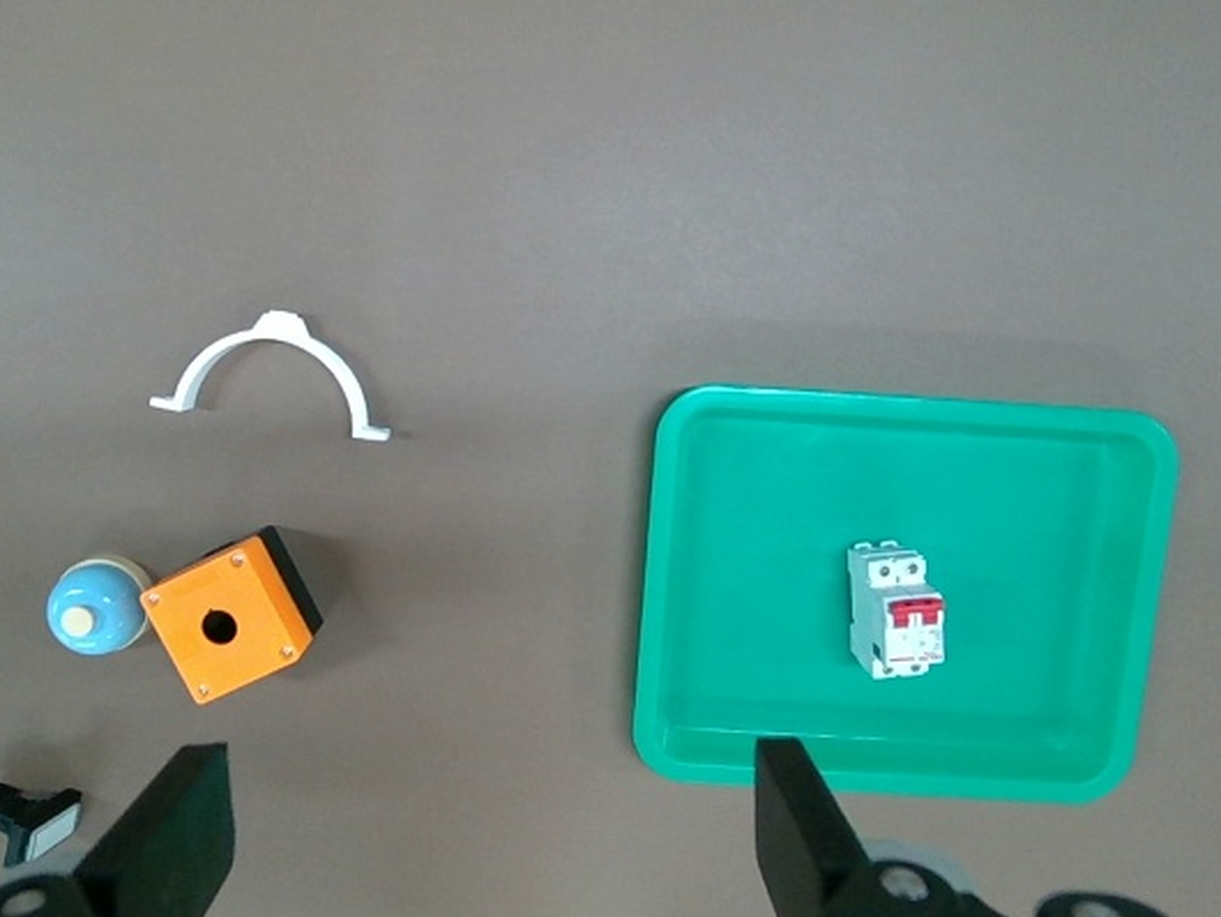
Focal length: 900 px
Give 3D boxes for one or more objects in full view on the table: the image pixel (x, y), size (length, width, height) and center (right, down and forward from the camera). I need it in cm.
blue round button: [95, 607], [5.6, 5.5, 4.3], [-32.6, 9.2, 55.7] cm
white curved handle: [286, 328], [14.9, 7.0, 1.9], [-21.0, -5.6, 55.1] cm

